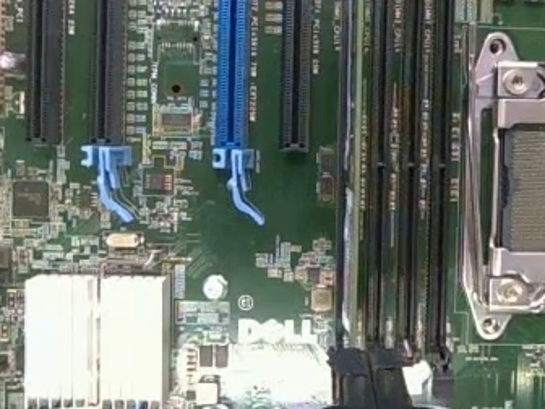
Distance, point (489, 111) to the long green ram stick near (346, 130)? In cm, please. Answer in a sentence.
The distance from point (489, 111) to the long green ram stick near (346, 130) is 4.8 cm.
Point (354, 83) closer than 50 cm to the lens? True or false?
true
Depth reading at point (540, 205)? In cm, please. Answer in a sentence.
The camera's distance to point (540, 205) comes out to 20.8 cm.
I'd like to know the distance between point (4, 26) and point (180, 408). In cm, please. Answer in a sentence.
A straight line from point (4, 26) to point (180, 408) would be 14.1 cm long.
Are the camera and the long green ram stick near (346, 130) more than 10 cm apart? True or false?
true
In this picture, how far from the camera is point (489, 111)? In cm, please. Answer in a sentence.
Point (489, 111) appears at a camera distance of 20.7 cm.
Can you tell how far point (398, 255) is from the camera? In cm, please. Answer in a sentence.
Judging by eye, point (398, 255) is 21.3 cm from the camera.
